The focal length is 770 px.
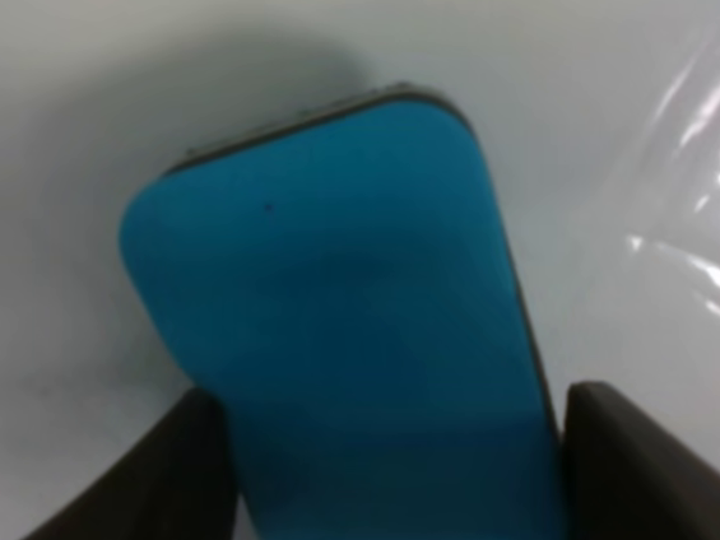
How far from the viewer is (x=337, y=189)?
0.091 meters

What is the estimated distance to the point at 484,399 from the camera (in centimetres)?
10.2

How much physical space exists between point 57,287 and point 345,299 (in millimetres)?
47

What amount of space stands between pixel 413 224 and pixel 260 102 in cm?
3.0

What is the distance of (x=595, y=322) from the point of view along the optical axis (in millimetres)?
122

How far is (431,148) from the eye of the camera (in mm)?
89

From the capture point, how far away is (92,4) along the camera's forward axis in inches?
3.93

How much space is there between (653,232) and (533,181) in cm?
2.1

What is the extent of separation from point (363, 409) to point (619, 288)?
4.6 centimetres

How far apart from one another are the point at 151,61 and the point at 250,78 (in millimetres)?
13

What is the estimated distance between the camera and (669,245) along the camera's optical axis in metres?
0.119

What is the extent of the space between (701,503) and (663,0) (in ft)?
0.207

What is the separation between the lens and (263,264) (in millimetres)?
94

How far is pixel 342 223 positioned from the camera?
9.2 centimetres

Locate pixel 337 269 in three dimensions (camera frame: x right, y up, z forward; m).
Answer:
(-0.003, 0.000, 0.095)

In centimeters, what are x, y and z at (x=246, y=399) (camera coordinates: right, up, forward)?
(-1.5, -1.7, 10.2)

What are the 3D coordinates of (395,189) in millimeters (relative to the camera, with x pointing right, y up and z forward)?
(4, 9, 91)

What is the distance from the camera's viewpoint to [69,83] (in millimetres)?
103
